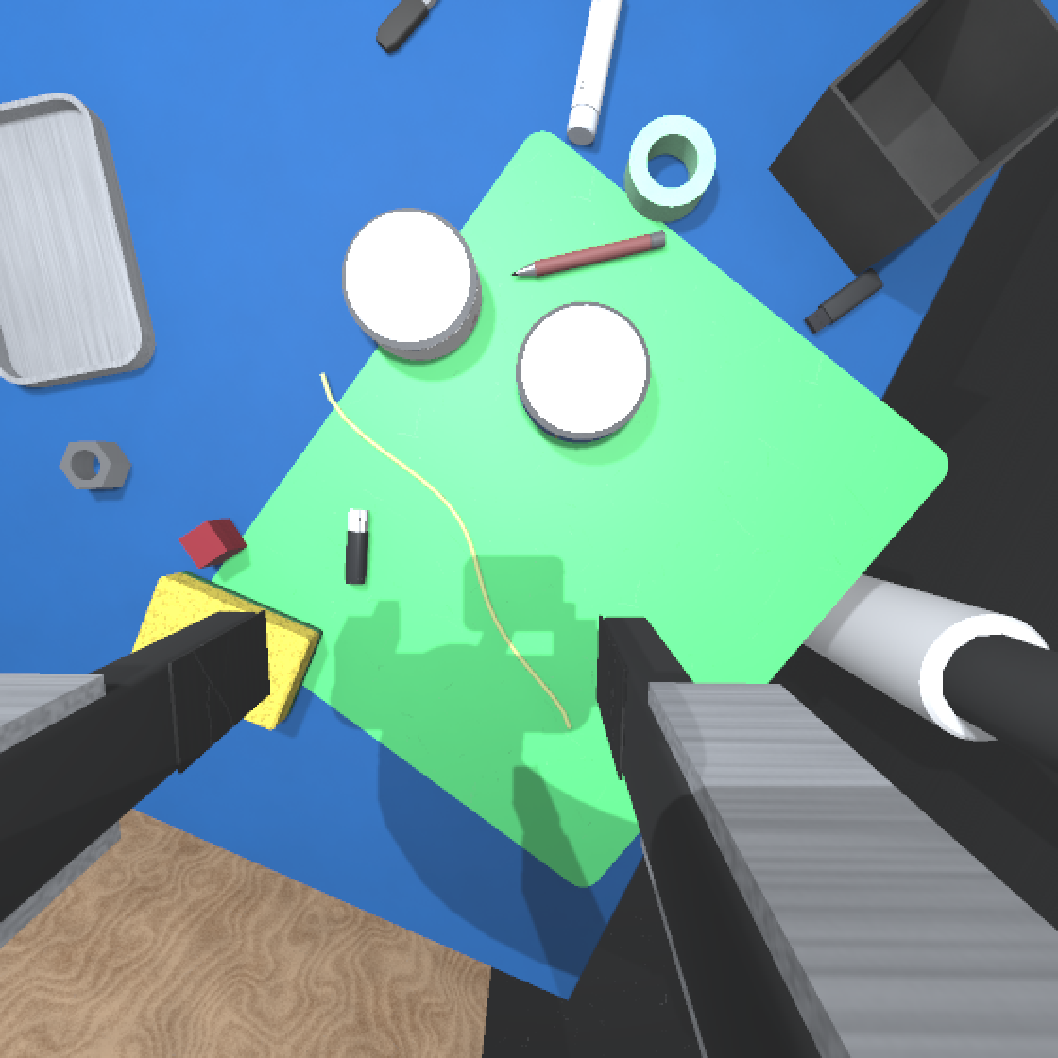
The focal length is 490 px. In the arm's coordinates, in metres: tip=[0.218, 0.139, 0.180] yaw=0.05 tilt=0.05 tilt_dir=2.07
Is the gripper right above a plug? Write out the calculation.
Plug: pixel (358, 546)
Going straight down, the gripper lands at: (499, 548)
Gap right in the image ≈ -0.097 m
Gap up in the image ≈ 0.001 m
Image right, in the arm's axes = (cos(yaw), sin(yaw)) = (cos(0.05), sin(0.05)) = (0.999, 0.050)
Image up, in the arm's axes = (-sin(yaw), cos(yaw)) = (-0.050, 0.999)
Move = gap right · image right + gap up · image up = -0.097 · (0.999, 0.050) + 0.001 · (-0.050, 0.999) = (-0.097, -0.004) m
Goal = tip + move = (0.218, 0.139) + (-0.097, -0.004) = (0.121, 0.135) m
Distance to move = √((-0.097)² + (-0.004)²) = 0.097 m
Lined up (within 0.02 m)? 0.097 ≥ 0.02, so no
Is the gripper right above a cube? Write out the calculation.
Cube: pixel (212, 543)
Going straight down, the gripper lands at: (499, 548)
Gap right in the image ≈ -0.192 m
Gap up in the image ≈ 0.004 m
Image right, in the arm's axes = (cos(yaw), sin(yaw)) = (cos(0.05), sin(0.05)) = (0.999, 0.050)
Image up, in the arm's axes = (-sin(yaw), cos(yaw)) = (-0.050, 0.999)
Move = gap right · image right + gap up · image up = -0.192 · (0.999, 0.050) + 0.004 · (-0.050, 0.999) = (-0.192, -0.006) m
Goal = tip + move = (0.218, 0.139) + (-0.192, -0.006) = (0.026, 0.133) m
Distance to move = √((-0.192)² + (-0.006)²) = 0.192 m
Lined up (within 0.02 m)? 0.192 ≥ 0.02, so no
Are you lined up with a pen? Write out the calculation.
Pen: pixel (594, 255)
Going straight down, the gripper lands at: (499, 548)
Gap right in the image ≈ 0.062 m
Gap up in the image ≈ 0.196 m
Image right, in the arm's axes = (cos(yaw), sin(yaw)) = (cos(0.05), sin(0.05)) = (0.999, 0.050)
Image up, in the arm's axes = (-sin(yaw), cos(yaw)) = (-0.050, 0.999)
Move = gap right · image right + gap up · image up = 0.062 · (0.999, 0.050) + 0.196 · (-0.050, 0.999) = (0.052, 0.199) m
Goal = tip + move = (0.218, 0.139) + (0.052, 0.199) = (0.270, 0.338) m
Distance to move = √(0.052² + 0.199²) = 0.206 m
Lined up (within 0.02 m)? 0.206 ≥ 0.02, so no
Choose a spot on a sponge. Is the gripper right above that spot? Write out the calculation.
Sponge: pixel (284, 635)
Going straight down, the gripper lands at: (499, 548)
Gap right in the image ≈ -0.144 m
Gap up in the image ≈ -0.059 m
Image right, in the arm's axes = (cos(yaw), sin(yaw)) = (cos(0.05), sin(0.05)) = (0.999, 0.050)
Image up, in the arm's axes = (-sin(yaw), cos(yaw)) = (-0.050, 0.999)
Move = gap right · image right + gap up · image up = -0.144 · (0.999, 0.050) + (-0.059) · (-0.050, 0.999) = (-0.141, -0.066) m
Goal = tip + move = (0.218, 0.139) + (-0.141, -0.066) = (0.077, 0.073) m
Distance to move = √((-0.141)² + (-0.066)²) = 0.156 m
Lined up (within 0.02 m)? 0.156 ≥ 0.02, so no
